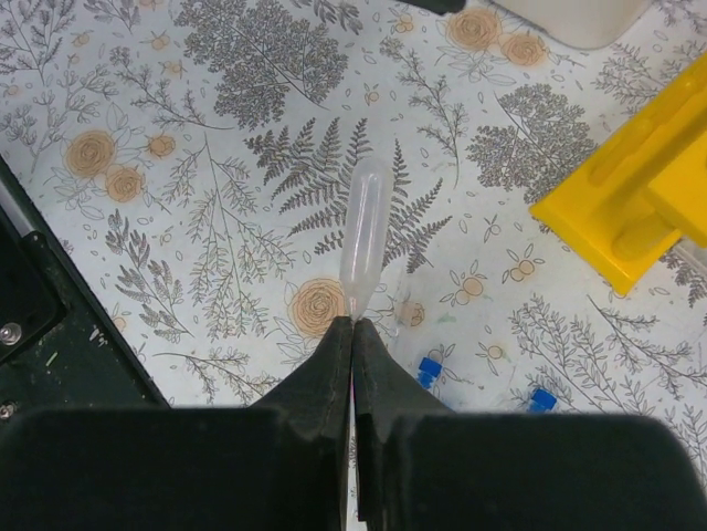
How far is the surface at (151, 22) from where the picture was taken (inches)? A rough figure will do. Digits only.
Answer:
15
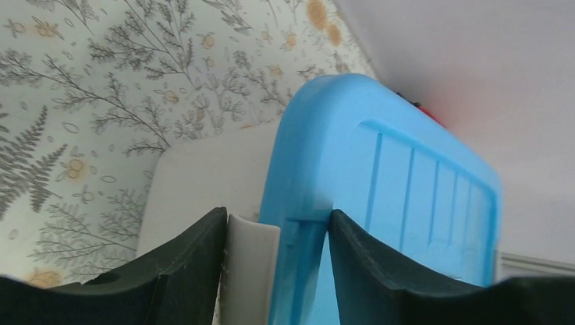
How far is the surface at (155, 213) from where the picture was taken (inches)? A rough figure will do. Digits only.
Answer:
10
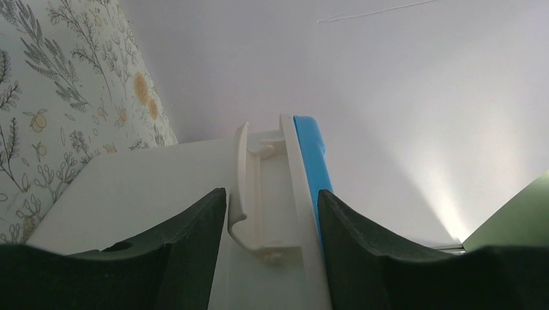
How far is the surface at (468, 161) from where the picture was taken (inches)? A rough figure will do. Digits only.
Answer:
26
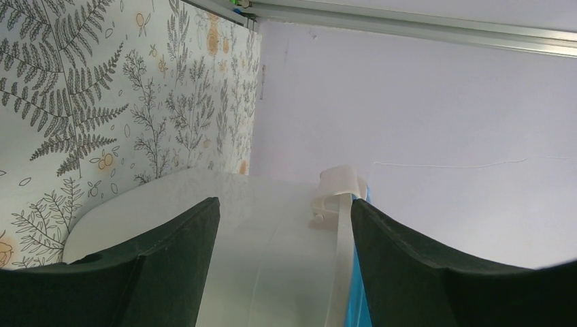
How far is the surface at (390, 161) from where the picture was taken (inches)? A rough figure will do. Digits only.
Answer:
21
